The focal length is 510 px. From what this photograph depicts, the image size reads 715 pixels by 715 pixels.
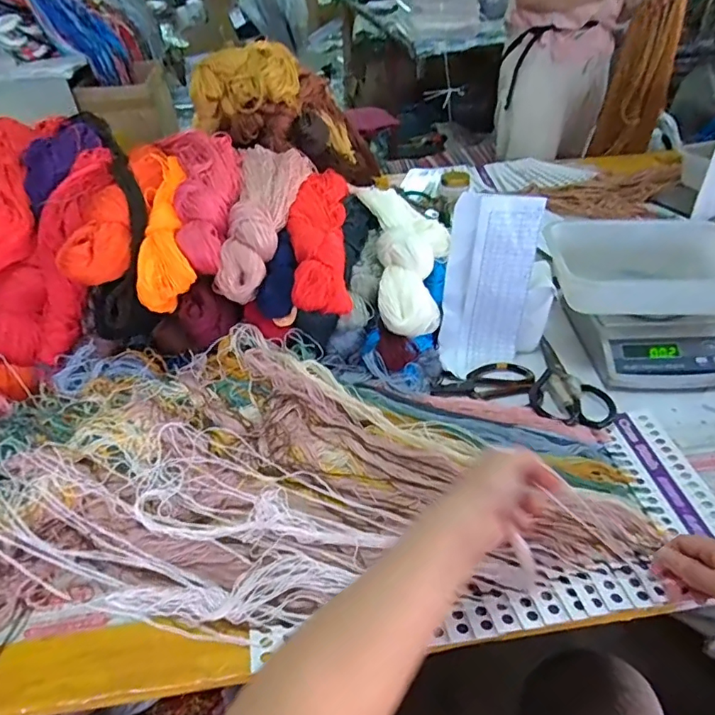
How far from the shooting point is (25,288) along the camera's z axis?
638 millimetres

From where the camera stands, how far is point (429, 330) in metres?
0.74

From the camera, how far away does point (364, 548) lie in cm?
52.6

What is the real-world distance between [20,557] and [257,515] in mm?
247

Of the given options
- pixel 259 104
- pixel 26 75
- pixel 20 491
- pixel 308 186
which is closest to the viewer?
pixel 20 491

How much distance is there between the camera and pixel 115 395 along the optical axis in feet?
2.18

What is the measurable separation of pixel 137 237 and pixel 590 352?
2.163 ft

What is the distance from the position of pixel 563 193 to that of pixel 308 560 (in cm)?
110.5

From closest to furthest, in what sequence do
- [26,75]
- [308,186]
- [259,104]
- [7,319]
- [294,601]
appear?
1. [294,601]
2. [7,319]
3. [308,186]
4. [259,104]
5. [26,75]

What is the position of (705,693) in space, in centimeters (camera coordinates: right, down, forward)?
(69.4, 67.0, 101.8)

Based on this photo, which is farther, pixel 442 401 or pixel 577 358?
pixel 577 358

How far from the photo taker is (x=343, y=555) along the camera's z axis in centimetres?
52.8

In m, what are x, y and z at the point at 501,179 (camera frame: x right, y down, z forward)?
(0.378, -0.465, 1.337)

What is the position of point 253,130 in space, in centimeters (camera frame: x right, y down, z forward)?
(-19.2, -42.0, 94.5)

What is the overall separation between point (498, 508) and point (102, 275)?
0.52 metres

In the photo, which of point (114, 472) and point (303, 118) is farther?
point (303, 118)

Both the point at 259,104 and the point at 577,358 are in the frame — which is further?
the point at 259,104

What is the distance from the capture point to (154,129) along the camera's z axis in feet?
7.90

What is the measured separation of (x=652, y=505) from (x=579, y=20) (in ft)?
4.29

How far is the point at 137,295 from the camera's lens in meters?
0.62

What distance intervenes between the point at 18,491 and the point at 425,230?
617 millimetres

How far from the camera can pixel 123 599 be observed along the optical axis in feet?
1.73

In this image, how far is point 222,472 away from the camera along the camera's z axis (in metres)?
0.58
